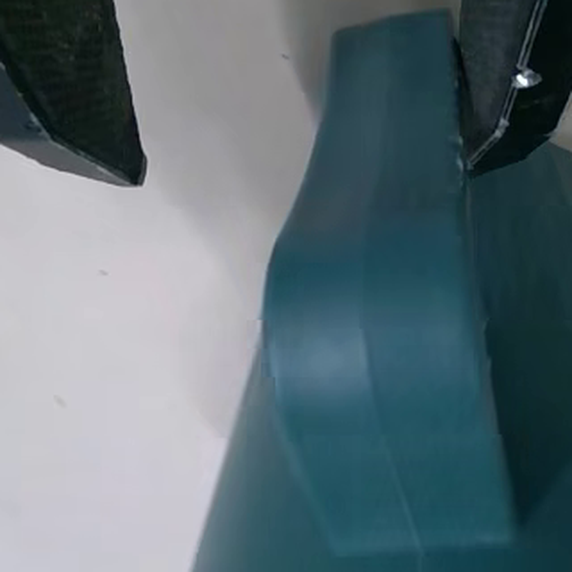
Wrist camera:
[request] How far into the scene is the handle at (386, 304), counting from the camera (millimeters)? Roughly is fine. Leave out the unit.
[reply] 61
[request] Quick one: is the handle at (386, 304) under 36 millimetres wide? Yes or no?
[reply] Yes.
